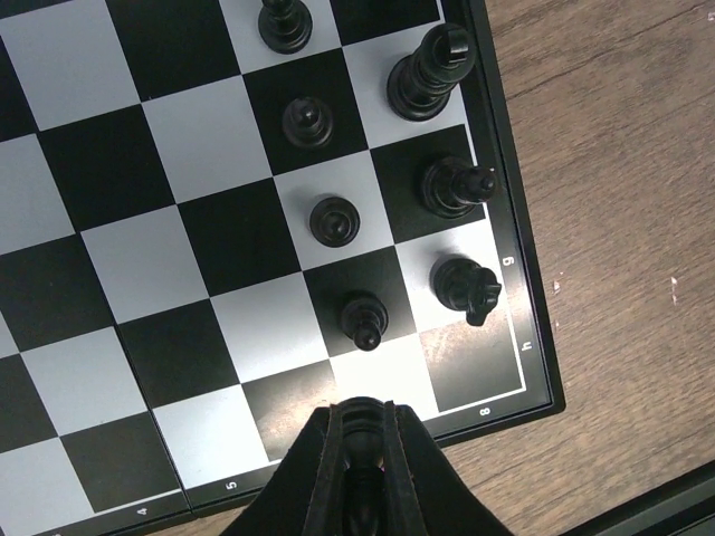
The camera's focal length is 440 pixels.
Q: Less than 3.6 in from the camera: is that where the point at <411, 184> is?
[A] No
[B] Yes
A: A
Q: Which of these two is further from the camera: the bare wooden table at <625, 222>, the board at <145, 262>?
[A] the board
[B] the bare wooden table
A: B
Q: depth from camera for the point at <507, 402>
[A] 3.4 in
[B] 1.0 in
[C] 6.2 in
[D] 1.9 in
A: C
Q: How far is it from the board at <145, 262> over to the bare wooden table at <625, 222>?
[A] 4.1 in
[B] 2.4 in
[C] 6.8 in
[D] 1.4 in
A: C
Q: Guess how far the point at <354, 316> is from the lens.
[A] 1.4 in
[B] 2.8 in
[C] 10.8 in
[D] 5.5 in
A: D
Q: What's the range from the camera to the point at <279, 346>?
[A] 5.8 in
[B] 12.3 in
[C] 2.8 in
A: A
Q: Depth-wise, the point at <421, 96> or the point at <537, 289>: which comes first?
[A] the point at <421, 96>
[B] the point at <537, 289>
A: A
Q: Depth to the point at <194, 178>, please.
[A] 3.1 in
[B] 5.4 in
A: B
